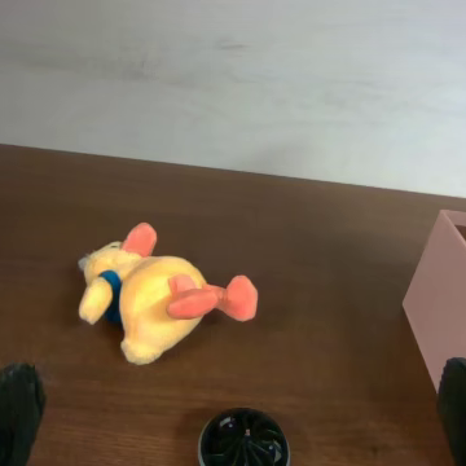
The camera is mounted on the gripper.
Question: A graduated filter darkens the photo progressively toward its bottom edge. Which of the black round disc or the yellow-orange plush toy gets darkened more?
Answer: The black round disc.

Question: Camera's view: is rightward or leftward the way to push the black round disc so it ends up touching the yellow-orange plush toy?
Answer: Leftward.

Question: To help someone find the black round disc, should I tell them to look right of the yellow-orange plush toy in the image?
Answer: Yes.

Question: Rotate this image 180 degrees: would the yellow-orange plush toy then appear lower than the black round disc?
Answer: Yes.

